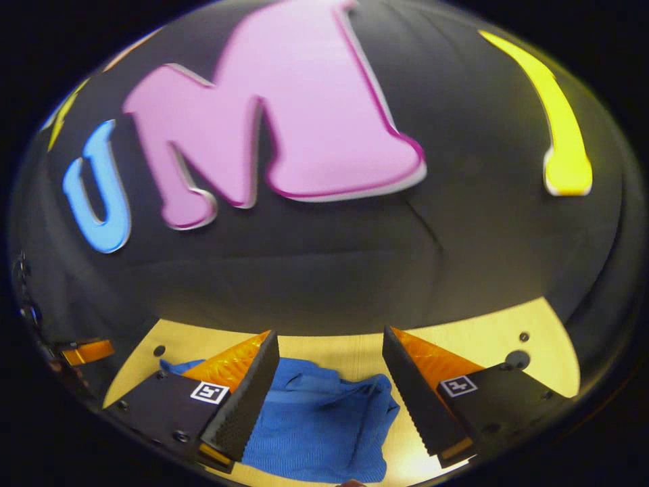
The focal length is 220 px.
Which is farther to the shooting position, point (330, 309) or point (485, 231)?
point (330, 309)

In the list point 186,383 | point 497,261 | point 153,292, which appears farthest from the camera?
point 153,292

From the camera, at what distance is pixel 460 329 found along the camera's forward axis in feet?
1.045

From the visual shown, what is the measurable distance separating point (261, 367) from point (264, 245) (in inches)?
7.69

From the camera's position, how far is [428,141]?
163 mm

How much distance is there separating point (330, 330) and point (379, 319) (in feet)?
0.327

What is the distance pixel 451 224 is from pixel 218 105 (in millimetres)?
297

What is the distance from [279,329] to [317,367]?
0.404 ft

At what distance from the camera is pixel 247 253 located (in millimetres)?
285

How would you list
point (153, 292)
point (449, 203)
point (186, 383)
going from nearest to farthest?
point (186, 383) → point (449, 203) → point (153, 292)

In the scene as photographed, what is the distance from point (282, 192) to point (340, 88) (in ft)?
0.437

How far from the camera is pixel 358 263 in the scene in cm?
26.9

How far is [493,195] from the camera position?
0.595 ft

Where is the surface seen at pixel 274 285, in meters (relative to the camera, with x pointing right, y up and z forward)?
(-0.075, -0.071, 0.318)

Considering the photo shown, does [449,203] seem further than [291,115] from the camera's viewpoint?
Yes

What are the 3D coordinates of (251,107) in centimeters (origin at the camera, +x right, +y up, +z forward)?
(-7.2, 15.1, 16.6)

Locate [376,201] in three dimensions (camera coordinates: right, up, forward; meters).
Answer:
(0.053, 0.049, 0.213)

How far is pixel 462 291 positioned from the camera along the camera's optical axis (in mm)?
278

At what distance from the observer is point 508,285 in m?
0.257

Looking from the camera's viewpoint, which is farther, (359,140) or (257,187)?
(257,187)

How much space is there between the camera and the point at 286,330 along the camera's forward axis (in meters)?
0.405

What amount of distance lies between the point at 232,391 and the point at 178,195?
0.919 feet

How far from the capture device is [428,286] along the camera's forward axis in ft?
0.913
